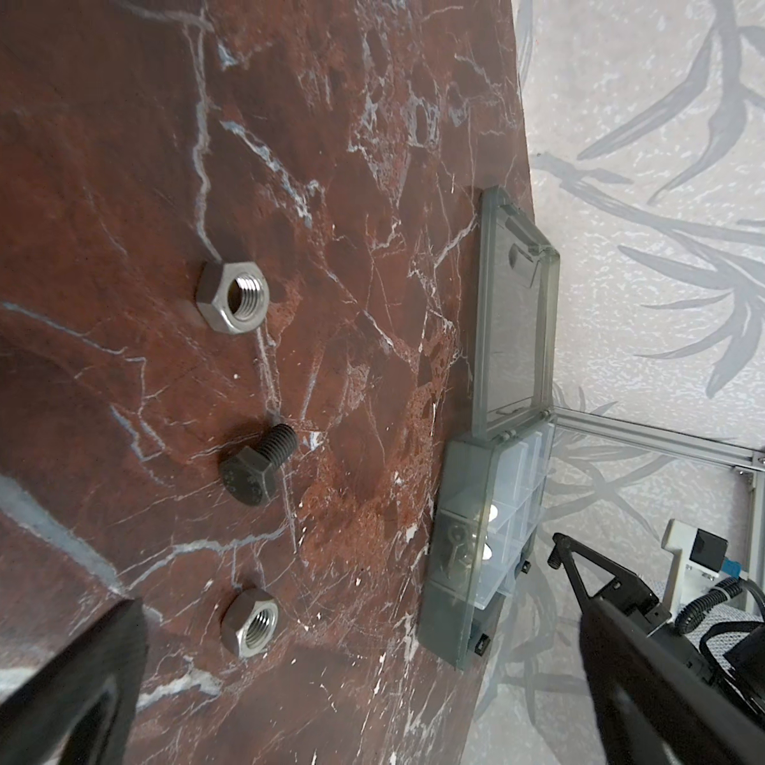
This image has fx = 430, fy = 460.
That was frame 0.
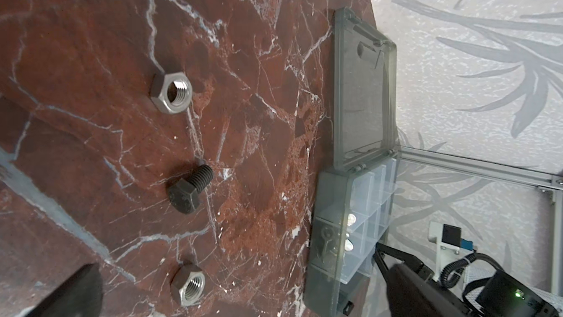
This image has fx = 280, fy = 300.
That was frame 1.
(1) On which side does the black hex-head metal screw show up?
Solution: Left
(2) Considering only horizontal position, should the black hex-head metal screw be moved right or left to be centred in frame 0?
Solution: Right
